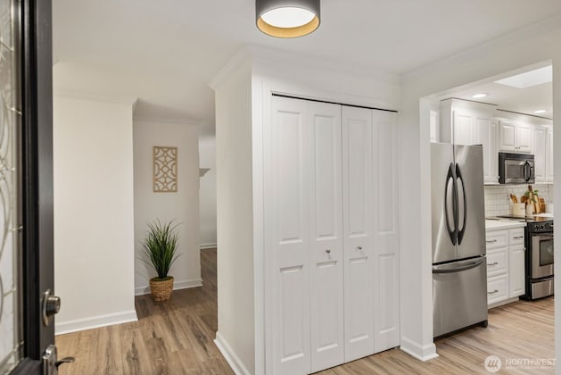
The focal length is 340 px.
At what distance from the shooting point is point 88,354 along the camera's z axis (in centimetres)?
295

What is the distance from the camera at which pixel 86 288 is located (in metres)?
3.52

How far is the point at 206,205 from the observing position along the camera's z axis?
8.87m

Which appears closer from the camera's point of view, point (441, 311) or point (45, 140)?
point (45, 140)

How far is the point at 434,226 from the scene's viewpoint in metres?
3.02

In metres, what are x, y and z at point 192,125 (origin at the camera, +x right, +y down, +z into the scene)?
(-1.27, -0.89, 4.94)

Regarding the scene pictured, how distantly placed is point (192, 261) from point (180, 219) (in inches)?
25.1

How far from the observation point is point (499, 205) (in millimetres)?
4856

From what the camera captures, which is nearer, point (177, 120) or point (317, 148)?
point (317, 148)

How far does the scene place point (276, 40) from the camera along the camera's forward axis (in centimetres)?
224

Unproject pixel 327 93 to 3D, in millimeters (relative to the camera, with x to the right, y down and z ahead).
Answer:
(362, -721, 2626)

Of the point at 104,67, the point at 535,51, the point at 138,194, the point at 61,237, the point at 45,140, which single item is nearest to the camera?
the point at 45,140

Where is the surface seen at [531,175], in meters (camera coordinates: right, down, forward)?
(3.38, -0.16, 4.62)

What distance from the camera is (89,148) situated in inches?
138

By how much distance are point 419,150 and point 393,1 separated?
4.46 feet

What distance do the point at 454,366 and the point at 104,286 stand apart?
3.34 meters

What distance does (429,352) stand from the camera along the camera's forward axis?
284 centimetres

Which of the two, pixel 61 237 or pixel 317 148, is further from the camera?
pixel 61 237

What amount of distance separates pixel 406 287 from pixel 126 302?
2.87 m

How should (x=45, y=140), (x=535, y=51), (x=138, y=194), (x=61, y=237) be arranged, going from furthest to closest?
(x=138, y=194) → (x=61, y=237) → (x=535, y=51) → (x=45, y=140)

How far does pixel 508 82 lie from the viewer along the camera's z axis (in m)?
3.39

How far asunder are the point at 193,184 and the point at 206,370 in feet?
9.23

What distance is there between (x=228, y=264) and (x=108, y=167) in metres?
1.78
